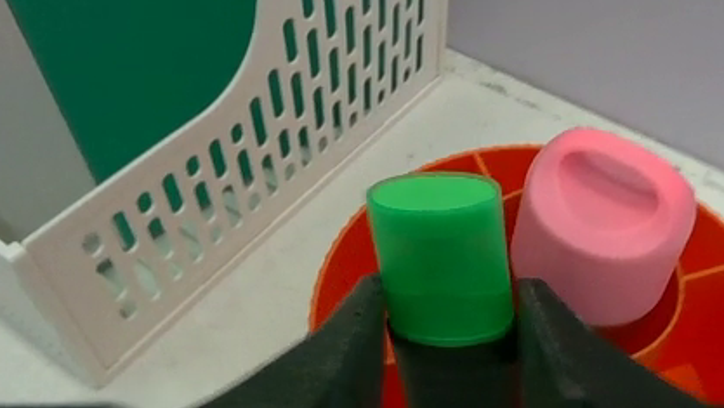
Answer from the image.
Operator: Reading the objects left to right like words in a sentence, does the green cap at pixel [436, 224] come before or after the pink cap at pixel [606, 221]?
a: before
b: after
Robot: a
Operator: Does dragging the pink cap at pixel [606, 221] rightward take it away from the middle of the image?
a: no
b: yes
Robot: b
